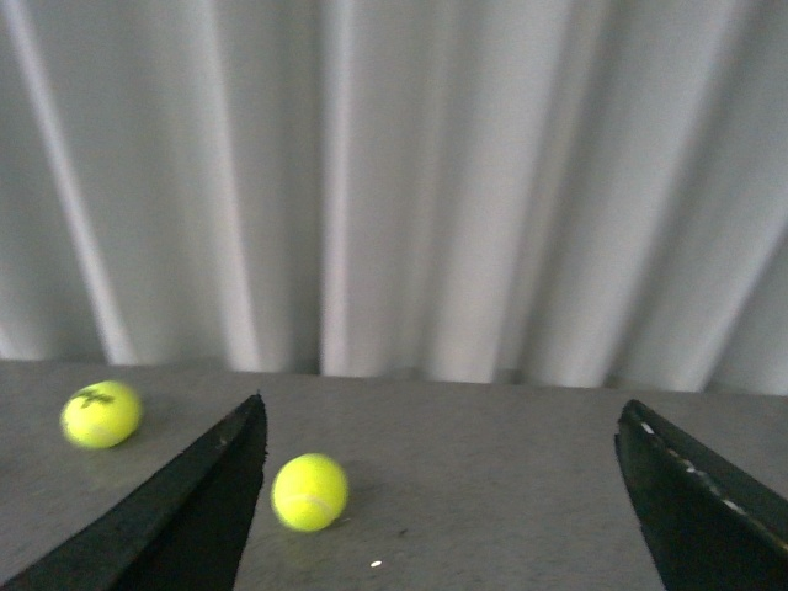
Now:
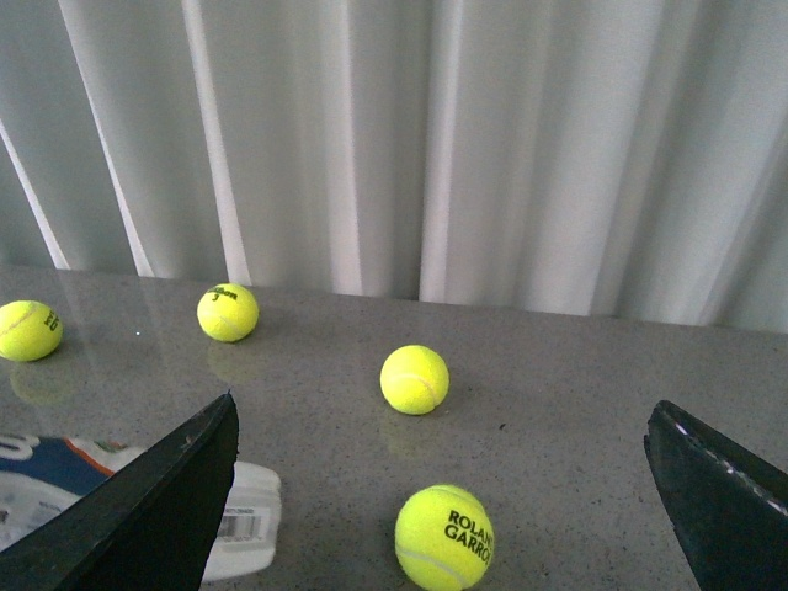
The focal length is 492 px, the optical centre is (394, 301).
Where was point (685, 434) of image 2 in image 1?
on the gripper
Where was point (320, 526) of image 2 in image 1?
out of view
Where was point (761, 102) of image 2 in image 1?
[639, 194]
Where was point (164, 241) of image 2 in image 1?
[28, 322]
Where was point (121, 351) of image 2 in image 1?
out of view
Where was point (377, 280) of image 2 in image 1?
[276, 355]
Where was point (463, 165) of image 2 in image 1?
[359, 248]
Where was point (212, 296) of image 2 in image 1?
[82, 401]
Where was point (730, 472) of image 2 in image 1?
on the gripper
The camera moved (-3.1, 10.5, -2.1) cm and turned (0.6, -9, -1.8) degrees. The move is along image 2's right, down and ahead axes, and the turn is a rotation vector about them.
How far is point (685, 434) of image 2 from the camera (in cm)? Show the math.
Same point in image 1: it moves with the camera, so can't triangulate
Depth by eye ≈ 8.7 cm
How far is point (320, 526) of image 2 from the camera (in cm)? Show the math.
Same point in image 1: out of view, so can't triangulate
Depth by eye ≈ 38.1 cm
